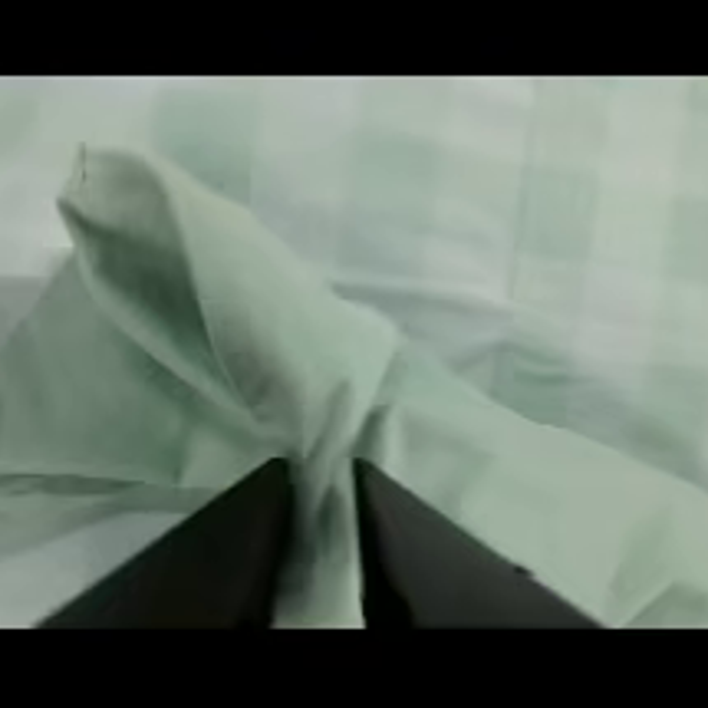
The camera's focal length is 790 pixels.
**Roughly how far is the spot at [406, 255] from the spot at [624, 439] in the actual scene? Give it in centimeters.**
They're about 13.6 cm apart.

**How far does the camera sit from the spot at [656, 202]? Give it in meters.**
It's about 0.374 m away.

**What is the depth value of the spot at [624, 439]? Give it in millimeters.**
371 mm.

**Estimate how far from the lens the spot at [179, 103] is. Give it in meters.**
It's 0.300 m away.

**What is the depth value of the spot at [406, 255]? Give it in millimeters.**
I'd say 335 mm.

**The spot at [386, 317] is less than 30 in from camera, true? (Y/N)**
Y

